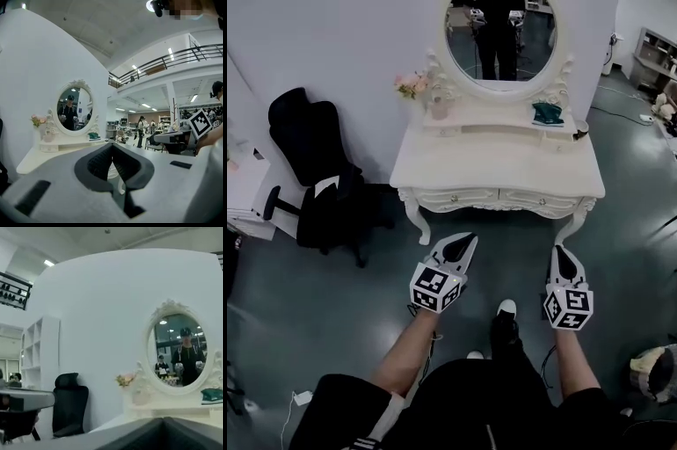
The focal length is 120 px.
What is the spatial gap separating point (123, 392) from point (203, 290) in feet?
3.354

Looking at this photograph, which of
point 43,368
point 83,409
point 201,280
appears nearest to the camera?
point 201,280

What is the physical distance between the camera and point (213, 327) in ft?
2.143

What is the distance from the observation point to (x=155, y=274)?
1045mm

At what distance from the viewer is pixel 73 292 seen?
186.1cm

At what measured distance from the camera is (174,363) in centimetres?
81.9

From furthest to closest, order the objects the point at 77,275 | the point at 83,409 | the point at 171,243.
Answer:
the point at 171,243
the point at 77,275
the point at 83,409

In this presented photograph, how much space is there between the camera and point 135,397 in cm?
83.5

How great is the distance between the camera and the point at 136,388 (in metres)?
0.902

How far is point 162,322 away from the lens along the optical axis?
3.041 ft

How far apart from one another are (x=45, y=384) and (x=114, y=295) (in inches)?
51.89

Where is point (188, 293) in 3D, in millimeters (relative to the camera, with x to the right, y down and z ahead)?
(565, -376, 814)

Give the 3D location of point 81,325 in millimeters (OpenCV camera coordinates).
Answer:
(-349, -154, 1545)

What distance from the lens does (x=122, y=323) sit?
1.148 meters

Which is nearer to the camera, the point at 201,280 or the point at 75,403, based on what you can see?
the point at 201,280

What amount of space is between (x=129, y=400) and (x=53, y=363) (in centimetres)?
122.3

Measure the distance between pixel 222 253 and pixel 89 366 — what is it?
3.782 meters

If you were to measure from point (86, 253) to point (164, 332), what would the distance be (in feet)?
18.625

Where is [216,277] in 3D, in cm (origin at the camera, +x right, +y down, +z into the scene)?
(77.2, -53.0, 70.6)

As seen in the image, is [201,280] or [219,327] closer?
[219,327]

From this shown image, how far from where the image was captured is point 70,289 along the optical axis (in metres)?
1.947

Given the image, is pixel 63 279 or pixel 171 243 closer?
pixel 63 279

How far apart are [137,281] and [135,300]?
209 mm
